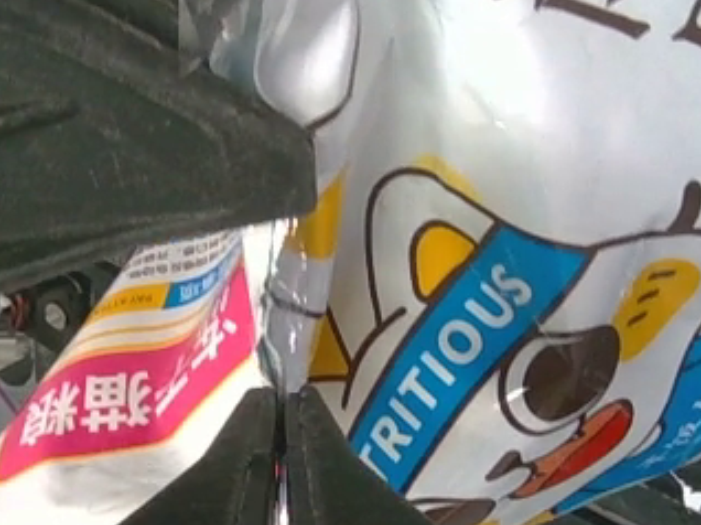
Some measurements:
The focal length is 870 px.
Which is closer to the camera if you compare the spot at x=653, y=197 and the spot at x=186, y=84?
Answer:
the spot at x=186, y=84
Range to the spot at x=259, y=51? Answer in metres.
Answer:
0.115 meters
Let me know the depth of the spot at x=386, y=122. Answer in metres.
Answer:
0.134 meters
what is distance of the spot at x=585, y=250 to the camera
Answer in metres.
Answer:
0.150 meters
Checking: how far is the spot at x=278, y=135 from my camera right now? Answer in metres.
Answer:
0.113 meters
So how far is the spot at x=259, y=51 from the spot at x=585, y=250? Answer in metres.
Answer:
0.068 meters
What is the depth value of the spot at x=519, y=29? Answer in metres.
Answer:
0.133 meters
